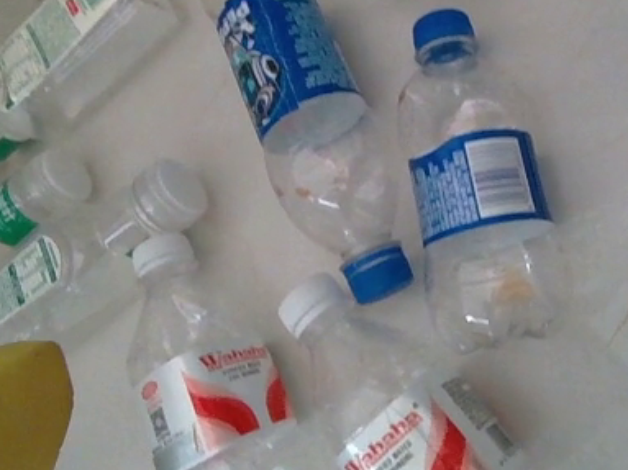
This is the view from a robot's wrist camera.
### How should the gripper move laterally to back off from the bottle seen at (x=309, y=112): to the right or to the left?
right

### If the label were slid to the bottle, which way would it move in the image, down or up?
up

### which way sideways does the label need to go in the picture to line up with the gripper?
right

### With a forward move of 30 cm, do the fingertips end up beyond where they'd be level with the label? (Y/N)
Y

